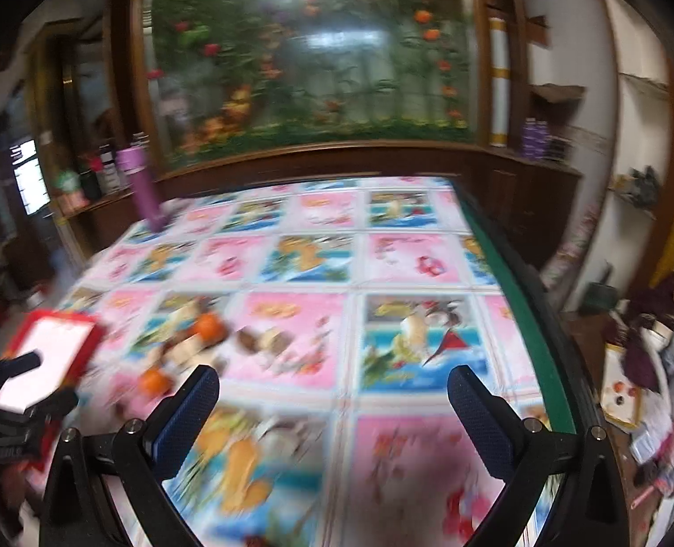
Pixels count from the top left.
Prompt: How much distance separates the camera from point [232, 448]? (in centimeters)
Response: 18.0cm

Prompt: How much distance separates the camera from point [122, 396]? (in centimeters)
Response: 21.2cm

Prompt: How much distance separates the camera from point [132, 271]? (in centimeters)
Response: 42.3cm

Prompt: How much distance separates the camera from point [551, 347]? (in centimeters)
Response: 22.5cm

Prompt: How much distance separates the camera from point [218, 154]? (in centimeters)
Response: 126.9cm

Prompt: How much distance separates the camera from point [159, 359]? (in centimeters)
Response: 24.3cm

